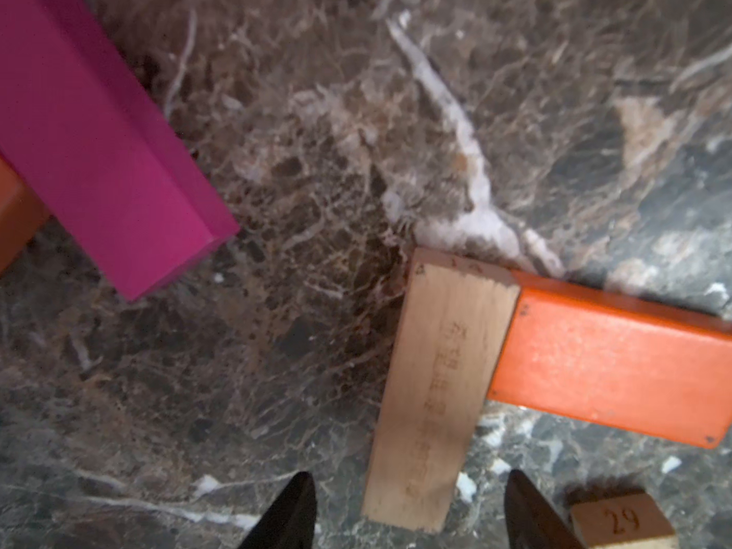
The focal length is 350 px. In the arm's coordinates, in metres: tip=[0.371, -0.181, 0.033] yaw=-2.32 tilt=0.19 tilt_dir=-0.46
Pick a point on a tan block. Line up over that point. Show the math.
Tan block: at (439, 388)
Spot straight below the gripper: (407, 479)
Error right in the picture ~ 0.009 m
Error up in the picture ~ 0.027 m
Picture right, in the arm's axes = (cos(yaw), sin(yaw)) = (cos(-2.32), sin(-2.32)) = (-0.681, -0.732)
Picture up, in the arm's axes = (-sin(yaw), cos(yaw)) = (0.732, -0.681)
Move = error right * picture right + error up * picture up = 0.009 * (-0.681, -0.732) + 0.027 * (0.732, -0.681) = (0.014, -0.025) m
Goal = tip + move = (0.371, -0.181) + (0.014, -0.025) = (0.385, -0.206) m
Length of the move = sqrt(0.014**2 + (-0.025)**2) = 0.029 m
Lined up before moving (within 0.02 m)? 0.029 >= 0.02, so no
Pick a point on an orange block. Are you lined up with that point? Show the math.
Orange block: at (624, 360)
Spot straight below the gripper: (407, 479)
Error right in the picture ~ 0.053 m
Error up in the picture ~ 0.036 m
Picture right, in the arm's axes = (cos(yaw), sin(yaw)) = (cos(-2.32), sin(-2.32)) = (-0.681, -0.732)
Picture up, in the arm's axes = (-sin(yaw), cos(yaw)) = (0.732, -0.681)
Move = error right * picture right + error up * picture up = 0.053 * (-0.681, -0.732) + 0.036 * (0.732, -0.681) = (-0.010, -0.063) m
Goal = tip + move = (0.371, -0.181) + (-0.010, -0.063) = (0.361, -0.244) m
Length of the move = sqrt((-0.010)**2 + (-0.063)**2) = 0.064 m
Lined up (within 0.02 m)? 0.064 >= 0.02, so no
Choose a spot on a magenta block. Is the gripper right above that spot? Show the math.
Magenta block: at (72, 134)
Spot straight below the gripper: (407, 479)
Error right in the picture ~ -0.069 m
Error up in the picture ~ 0.085 m
Picture right, in the arm's axes = (cos(yaw), sin(yaw)) = (cos(-2.32), sin(-2.32)) = (-0.681, -0.732)
Picture up, in the arm's axes = (-sin(yaw), cos(yaw)) = (0.732, -0.681)
Move = error right * picture right + error up * picture up = -0.069 * (-0.681, -0.732) + 0.085 * (0.732, -0.681) = (0.109, -0.007) m
Goal = tip + move = (0.371, -0.181) + (0.109, -0.007) = (0.480, -0.188) m
Length of the move = sqrt(0.109**2 + (-0.007)**2) = 0.109 m
Lined up (within 0.02 m)? 0.109 >= 0.02, so no
